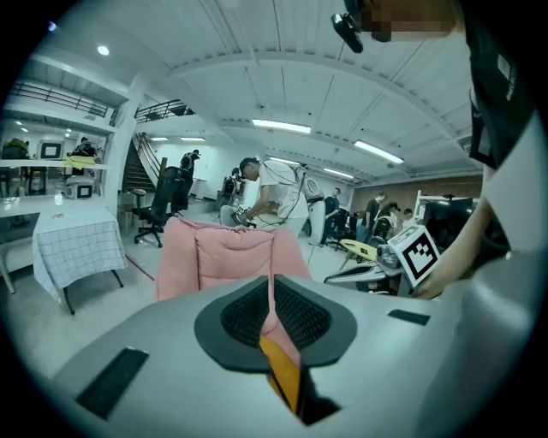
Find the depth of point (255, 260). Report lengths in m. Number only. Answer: 0.56
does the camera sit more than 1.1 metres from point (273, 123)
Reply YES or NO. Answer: YES.
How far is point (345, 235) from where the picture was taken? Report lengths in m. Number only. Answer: 3.28
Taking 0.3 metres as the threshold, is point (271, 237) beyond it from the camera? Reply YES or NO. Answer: YES.
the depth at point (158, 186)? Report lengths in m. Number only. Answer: 1.23
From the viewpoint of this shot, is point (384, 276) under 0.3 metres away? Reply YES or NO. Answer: YES.
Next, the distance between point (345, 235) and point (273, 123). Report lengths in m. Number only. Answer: 3.26
